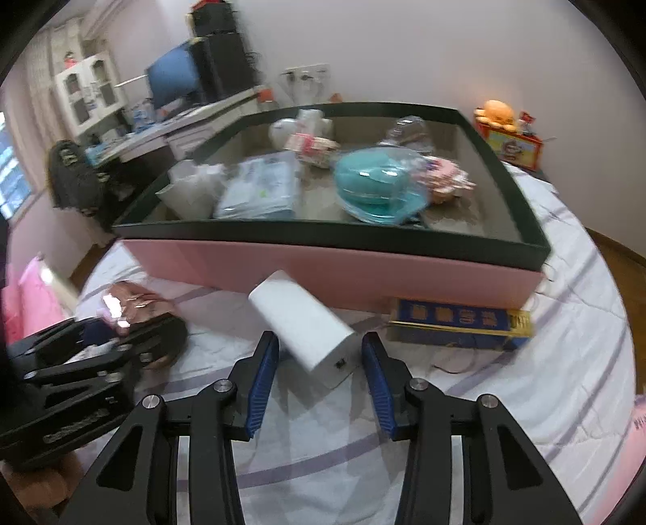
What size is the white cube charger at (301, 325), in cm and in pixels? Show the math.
True size: about 5.9 cm
Edges: (257, 286), (352, 370)
Apparent size = sqrt((352 - 257)^2 + (370 - 286)^2) = 127 px
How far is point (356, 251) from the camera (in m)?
0.102
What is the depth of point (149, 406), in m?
0.058
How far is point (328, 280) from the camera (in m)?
0.121
